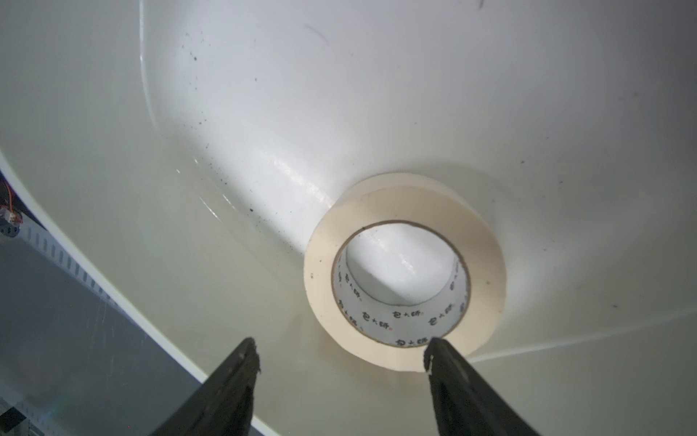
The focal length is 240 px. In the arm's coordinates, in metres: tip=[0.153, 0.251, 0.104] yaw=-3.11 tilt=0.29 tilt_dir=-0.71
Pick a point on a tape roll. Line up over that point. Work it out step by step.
Tape roll: pixel (320, 279)
Where the gripper would land: (372, 256)
Gap right in the picture ≈ -0.028 m
Gap up in the picture ≈ -0.002 m
Picture right, in the arm's axes = (cos(yaw), sin(yaw)) = (cos(-3.11), sin(-3.11)) = (-1.000, -0.032)
Picture up, in the arm's axes = (-sin(yaw), cos(yaw)) = (0.032, -1.000)
Move = gap right × picture right + gap up × picture up = -0.028 × (-1.000, -0.032) + (-0.002) × (0.032, -1.000) = (0.028, 0.003) m
Target = tip + move = (0.153, 0.251) + (0.028, 0.003) = (0.181, 0.254) m
Length of the move = √(0.028² + 0.003²) = 0.028 m
Lined up to begin with (within 0.02 m)? 0.028 ≥ 0.02, so no
